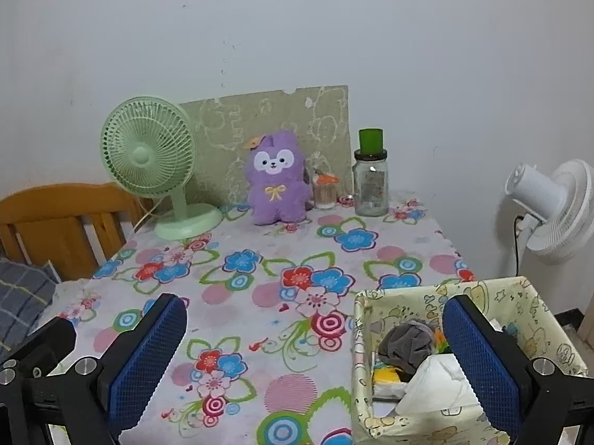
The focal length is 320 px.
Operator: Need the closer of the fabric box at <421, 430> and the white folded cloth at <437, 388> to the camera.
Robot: fabric box
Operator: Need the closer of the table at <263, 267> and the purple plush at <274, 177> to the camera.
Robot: table
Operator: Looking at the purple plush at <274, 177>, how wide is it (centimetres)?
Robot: 12.7
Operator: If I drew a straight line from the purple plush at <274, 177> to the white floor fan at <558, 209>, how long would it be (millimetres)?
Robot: 696
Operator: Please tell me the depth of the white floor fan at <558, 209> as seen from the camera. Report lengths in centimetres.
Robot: 63.6
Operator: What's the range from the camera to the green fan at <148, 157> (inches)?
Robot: 22.1
